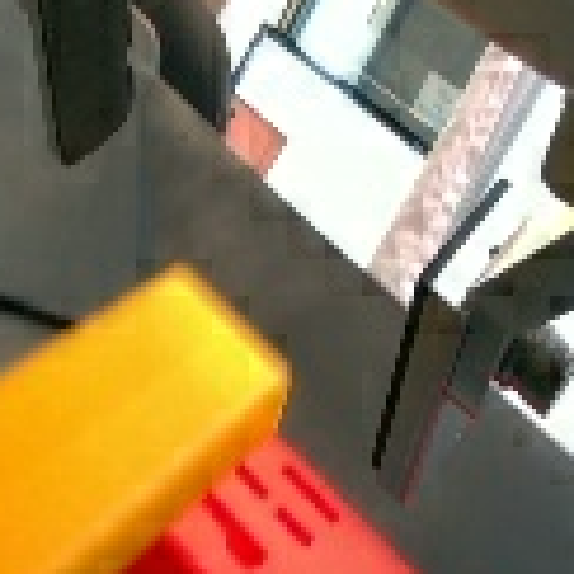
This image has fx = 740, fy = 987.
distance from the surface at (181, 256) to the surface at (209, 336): 0.467 m
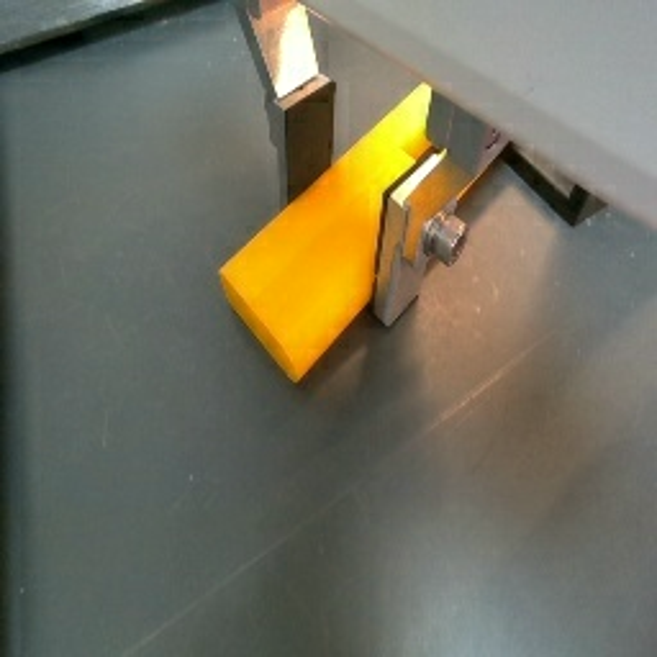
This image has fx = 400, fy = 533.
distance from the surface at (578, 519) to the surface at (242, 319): 0.110 m
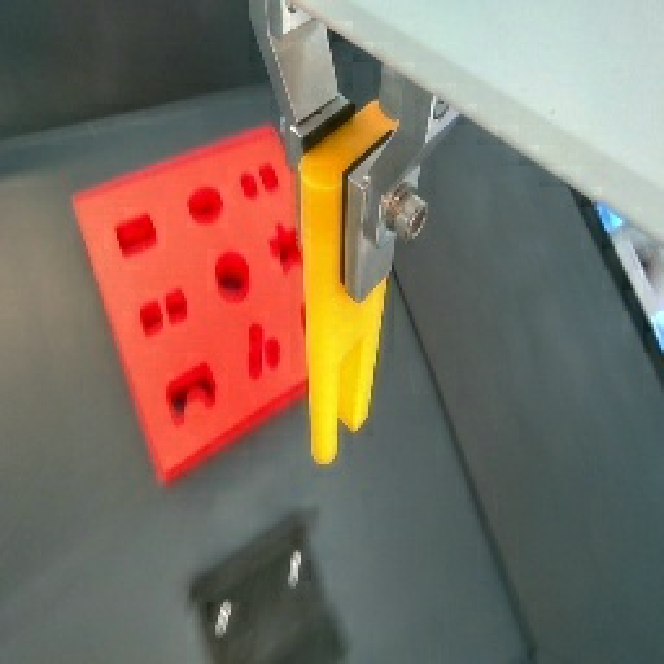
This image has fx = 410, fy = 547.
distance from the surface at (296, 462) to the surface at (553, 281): 0.323 m
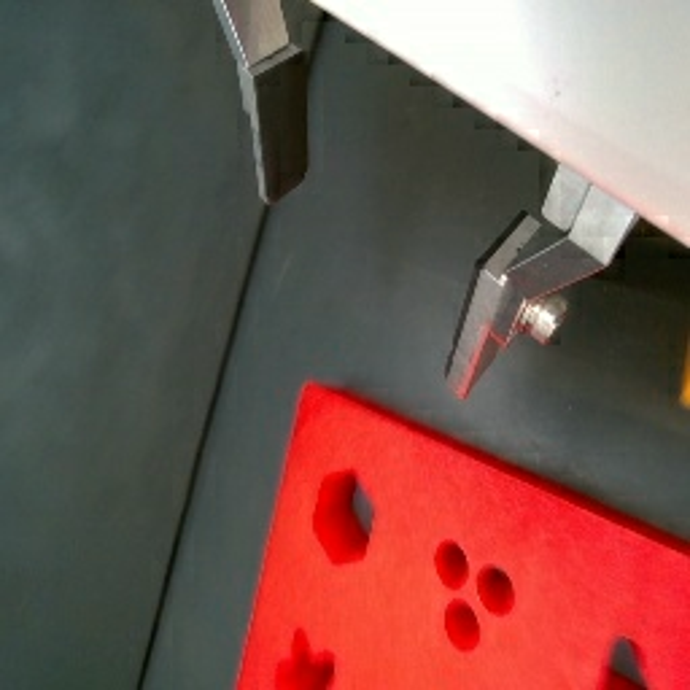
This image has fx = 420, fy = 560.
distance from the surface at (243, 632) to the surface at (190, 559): 0.063 m
